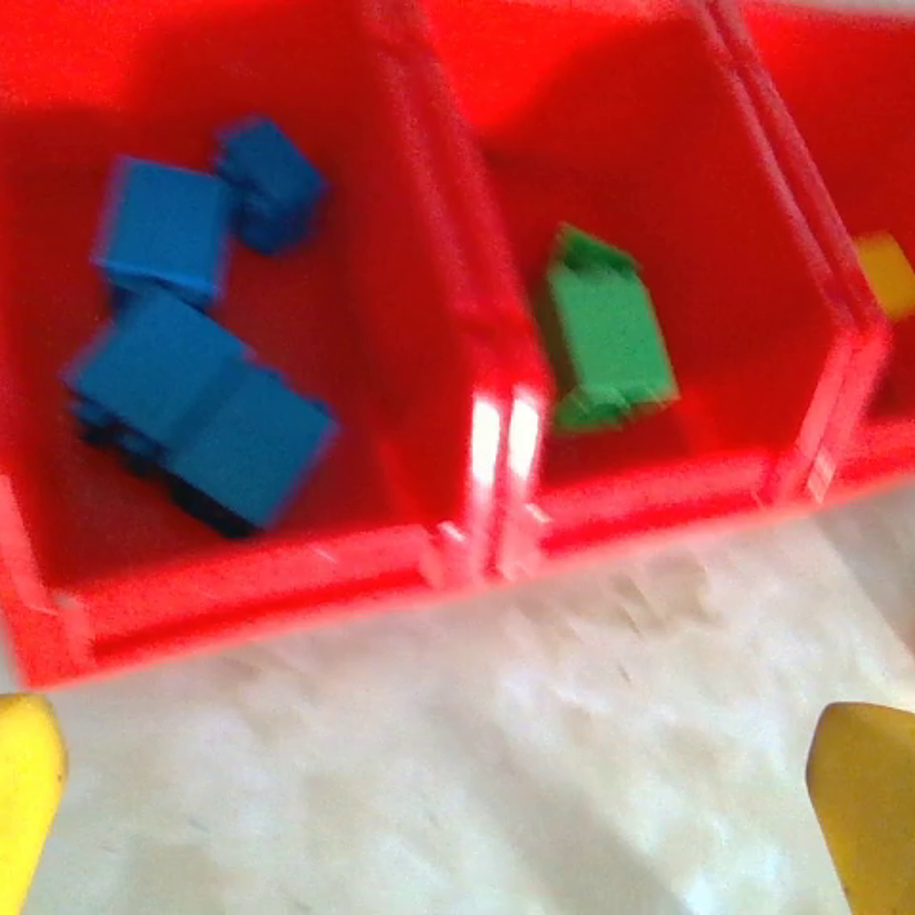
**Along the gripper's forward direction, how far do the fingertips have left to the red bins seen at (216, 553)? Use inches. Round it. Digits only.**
3

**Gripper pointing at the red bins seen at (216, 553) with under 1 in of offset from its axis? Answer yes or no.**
No

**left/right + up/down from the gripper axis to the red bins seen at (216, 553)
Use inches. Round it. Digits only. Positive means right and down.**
[-2, 1]

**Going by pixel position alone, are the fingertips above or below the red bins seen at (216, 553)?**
Below

